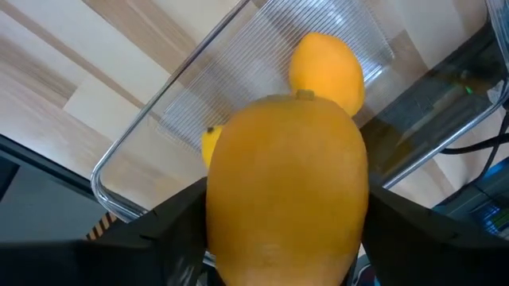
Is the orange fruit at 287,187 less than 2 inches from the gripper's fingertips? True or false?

True.

